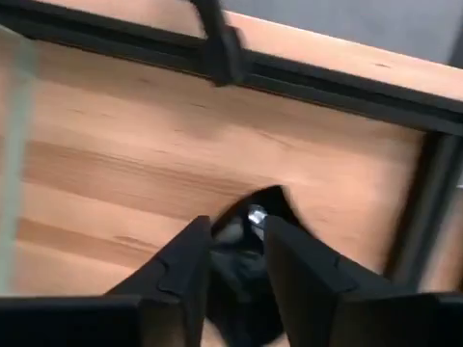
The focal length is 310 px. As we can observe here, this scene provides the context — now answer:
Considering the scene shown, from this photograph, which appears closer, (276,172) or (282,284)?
(282,284)

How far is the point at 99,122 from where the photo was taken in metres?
0.210

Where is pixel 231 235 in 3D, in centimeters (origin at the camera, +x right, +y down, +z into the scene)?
(-0.1, 4.3, 21.6)

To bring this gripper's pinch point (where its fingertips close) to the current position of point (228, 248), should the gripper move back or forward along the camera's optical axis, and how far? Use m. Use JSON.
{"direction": "forward", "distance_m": 0.105}

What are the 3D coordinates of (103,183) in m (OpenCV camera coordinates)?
(-0.091, 0.007, 0.216)

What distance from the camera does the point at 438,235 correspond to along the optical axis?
220 millimetres

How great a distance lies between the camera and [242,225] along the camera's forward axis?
0.711 ft

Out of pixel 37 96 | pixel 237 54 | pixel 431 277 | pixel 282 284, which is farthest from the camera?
pixel 431 277

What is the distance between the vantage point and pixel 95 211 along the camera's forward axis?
8.61 inches

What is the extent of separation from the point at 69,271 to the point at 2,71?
0.149 meters

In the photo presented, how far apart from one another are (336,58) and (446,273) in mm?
168

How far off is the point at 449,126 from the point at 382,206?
0.212ft

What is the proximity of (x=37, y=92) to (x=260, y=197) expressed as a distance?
0.558 feet

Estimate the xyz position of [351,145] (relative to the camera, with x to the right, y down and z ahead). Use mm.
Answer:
(81, -19, 219)

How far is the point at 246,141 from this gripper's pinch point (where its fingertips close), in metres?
0.114

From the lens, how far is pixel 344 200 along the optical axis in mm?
224

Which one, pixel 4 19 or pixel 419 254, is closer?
pixel 4 19

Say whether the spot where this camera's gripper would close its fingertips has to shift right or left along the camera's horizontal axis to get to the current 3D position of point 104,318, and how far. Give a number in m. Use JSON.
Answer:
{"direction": "left", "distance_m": 0.018}

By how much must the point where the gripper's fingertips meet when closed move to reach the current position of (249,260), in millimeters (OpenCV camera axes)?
(8, 40, 104)

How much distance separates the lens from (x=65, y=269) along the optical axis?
0.224 metres

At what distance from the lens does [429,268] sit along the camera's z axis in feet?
0.734

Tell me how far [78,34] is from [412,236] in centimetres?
25.6

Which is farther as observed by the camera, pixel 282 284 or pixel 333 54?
pixel 333 54

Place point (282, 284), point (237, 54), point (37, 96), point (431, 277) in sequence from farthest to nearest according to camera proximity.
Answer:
point (431, 277) → point (37, 96) → point (237, 54) → point (282, 284)

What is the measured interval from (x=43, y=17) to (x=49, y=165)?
0.315 ft

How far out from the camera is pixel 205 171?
218mm

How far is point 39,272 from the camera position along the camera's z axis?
0.736 ft
